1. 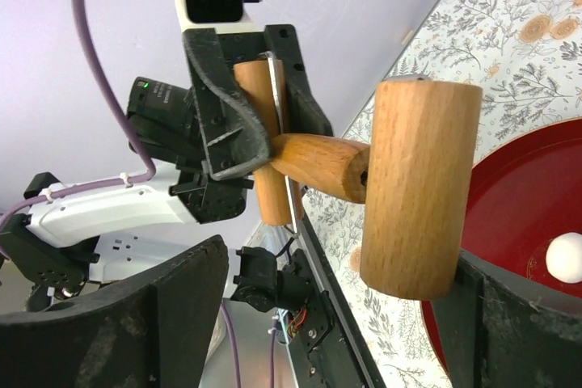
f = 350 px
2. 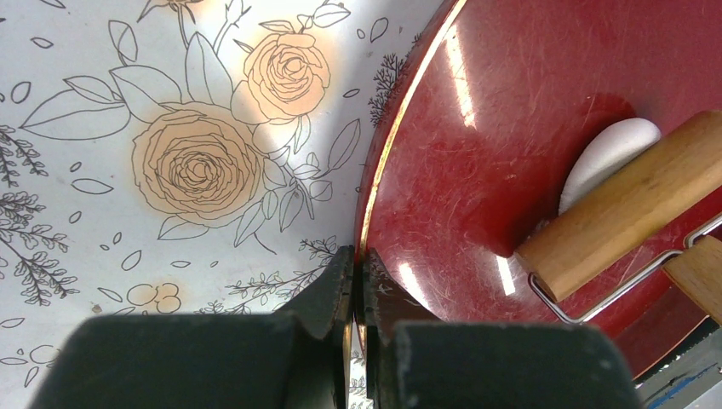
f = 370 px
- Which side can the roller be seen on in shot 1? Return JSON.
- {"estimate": "right"}
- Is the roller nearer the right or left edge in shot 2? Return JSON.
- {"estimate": "right"}
